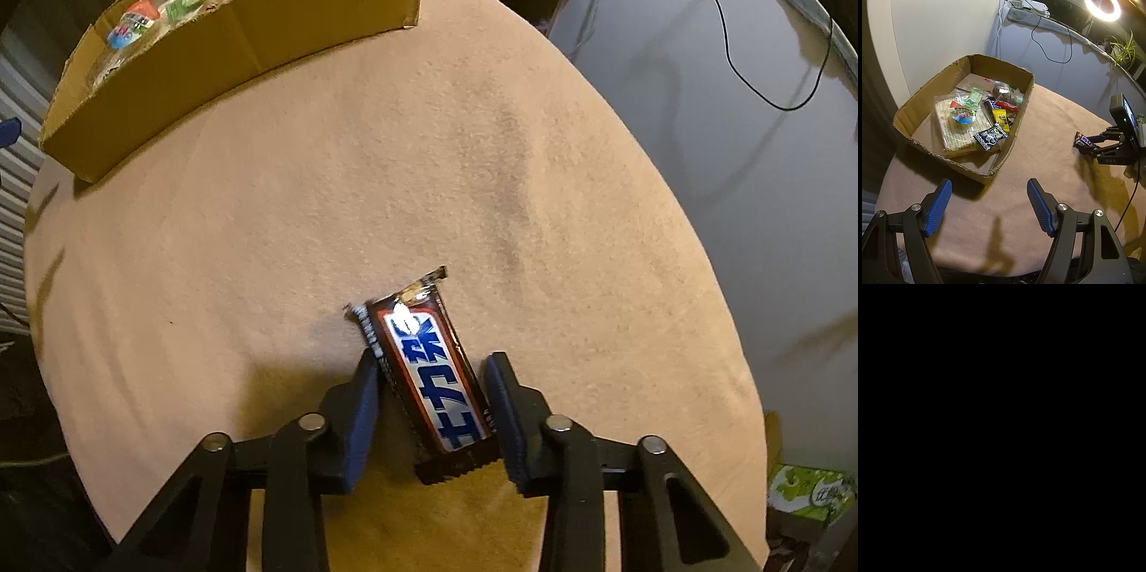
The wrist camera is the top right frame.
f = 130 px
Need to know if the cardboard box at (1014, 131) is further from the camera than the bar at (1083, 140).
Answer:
No
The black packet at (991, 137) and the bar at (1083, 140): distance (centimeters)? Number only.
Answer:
21.5
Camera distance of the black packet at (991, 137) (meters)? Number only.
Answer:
0.191
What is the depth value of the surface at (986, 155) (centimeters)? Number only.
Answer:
22.2
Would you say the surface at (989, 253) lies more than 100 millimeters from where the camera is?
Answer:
Yes
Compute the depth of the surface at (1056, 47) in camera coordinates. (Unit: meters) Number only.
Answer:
0.561
